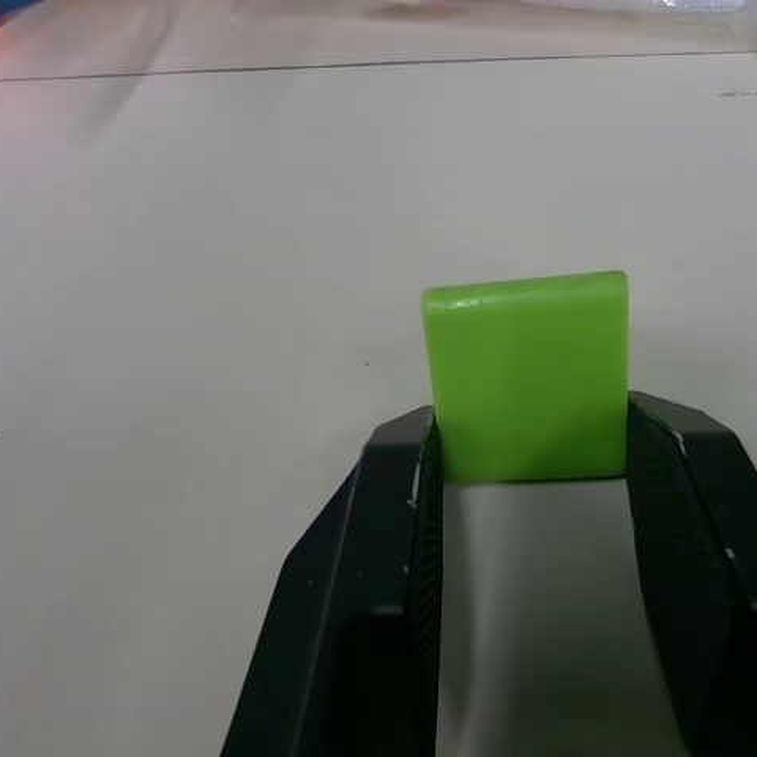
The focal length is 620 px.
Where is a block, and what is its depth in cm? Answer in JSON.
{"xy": [529, 374], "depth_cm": 8.9}
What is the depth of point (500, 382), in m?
0.089
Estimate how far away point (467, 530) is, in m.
0.093
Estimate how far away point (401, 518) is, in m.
0.065
